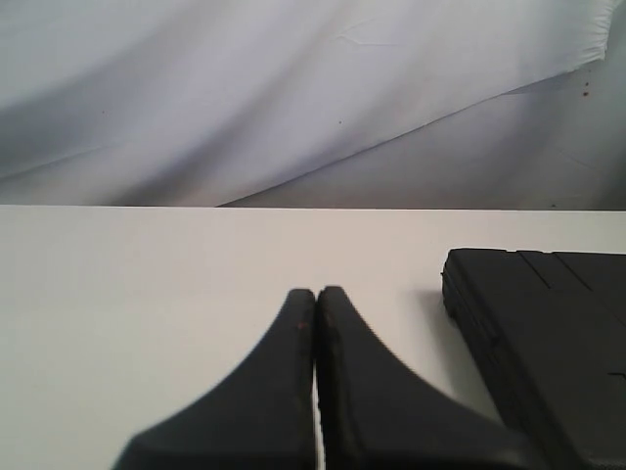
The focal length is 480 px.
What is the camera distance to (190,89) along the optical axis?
854 millimetres

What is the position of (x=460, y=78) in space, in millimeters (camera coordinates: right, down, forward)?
(288, -260, 935)

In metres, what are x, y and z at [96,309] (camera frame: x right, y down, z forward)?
(-0.208, 0.093, 0.470)

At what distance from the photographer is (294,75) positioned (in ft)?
2.871

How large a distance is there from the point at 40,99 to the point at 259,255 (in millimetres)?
524

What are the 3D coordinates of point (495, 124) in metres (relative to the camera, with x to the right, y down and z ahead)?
(0.377, -0.181, 0.990)

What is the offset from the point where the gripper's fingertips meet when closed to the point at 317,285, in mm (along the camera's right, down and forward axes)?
(5, 47, 410)

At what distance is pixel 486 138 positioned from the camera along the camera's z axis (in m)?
1.001

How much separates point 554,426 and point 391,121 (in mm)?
722

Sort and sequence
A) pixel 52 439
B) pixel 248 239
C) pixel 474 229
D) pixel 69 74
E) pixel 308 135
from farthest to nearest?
pixel 308 135
pixel 69 74
pixel 474 229
pixel 248 239
pixel 52 439

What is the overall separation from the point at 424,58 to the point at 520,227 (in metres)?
0.387

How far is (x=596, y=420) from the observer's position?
296 mm

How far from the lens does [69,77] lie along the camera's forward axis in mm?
817

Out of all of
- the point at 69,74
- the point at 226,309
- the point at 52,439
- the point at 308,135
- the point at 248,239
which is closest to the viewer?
the point at 52,439

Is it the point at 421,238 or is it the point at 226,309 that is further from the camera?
the point at 421,238

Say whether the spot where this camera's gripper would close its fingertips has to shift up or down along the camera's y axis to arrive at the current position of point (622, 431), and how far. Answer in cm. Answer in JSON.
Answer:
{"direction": "down", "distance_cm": 9.8}

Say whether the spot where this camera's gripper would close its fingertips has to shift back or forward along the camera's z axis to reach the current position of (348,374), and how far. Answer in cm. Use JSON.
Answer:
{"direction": "back", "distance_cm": 4.3}

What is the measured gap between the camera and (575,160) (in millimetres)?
1050

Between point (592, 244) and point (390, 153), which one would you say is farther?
point (390, 153)

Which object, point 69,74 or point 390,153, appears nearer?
point 69,74

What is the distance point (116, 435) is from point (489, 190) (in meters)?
0.911

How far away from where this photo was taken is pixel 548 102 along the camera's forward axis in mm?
986

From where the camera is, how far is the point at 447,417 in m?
0.062

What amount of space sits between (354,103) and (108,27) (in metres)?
0.442

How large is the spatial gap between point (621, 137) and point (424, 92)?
460 millimetres

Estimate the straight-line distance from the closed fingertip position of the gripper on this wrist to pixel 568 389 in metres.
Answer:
0.276

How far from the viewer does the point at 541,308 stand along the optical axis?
410 millimetres
